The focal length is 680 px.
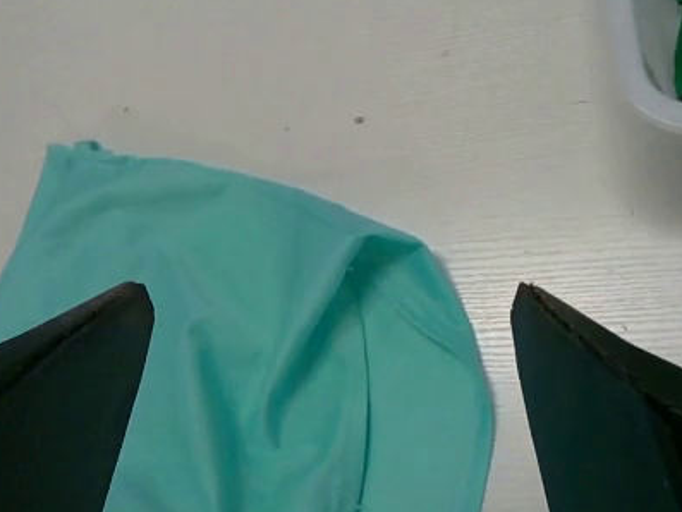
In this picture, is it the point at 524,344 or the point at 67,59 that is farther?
the point at 67,59

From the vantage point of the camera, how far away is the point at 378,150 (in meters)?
0.450

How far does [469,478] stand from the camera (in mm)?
375

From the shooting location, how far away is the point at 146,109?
0.540 m

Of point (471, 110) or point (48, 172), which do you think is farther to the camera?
point (48, 172)

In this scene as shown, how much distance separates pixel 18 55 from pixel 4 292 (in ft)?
0.753

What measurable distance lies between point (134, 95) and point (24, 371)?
49.2 centimetres

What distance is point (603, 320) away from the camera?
14.53 inches

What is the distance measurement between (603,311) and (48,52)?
20.39 inches

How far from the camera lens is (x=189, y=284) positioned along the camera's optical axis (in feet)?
1.552

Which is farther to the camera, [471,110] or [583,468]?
[471,110]

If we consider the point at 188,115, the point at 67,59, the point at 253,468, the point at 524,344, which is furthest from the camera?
the point at 67,59

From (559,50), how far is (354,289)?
200 millimetres

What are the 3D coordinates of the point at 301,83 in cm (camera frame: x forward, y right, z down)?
(48.9, -2.9, -12.7)

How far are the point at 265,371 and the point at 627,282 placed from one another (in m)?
0.226

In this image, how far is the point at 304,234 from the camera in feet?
1.465

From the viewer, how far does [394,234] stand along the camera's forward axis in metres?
0.404

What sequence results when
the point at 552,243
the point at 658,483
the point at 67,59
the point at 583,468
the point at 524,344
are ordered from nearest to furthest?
the point at 658,483, the point at 583,468, the point at 524,344, the point at 552,243, the point at 67,59

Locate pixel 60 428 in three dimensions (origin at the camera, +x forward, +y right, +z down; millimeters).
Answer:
(108, -44, 27)

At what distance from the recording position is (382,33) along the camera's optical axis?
0.473 meters

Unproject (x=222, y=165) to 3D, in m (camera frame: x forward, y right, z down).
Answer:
(0.495, -0.087, -0.067)

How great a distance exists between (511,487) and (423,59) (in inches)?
10.90

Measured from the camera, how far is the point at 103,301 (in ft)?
0.426
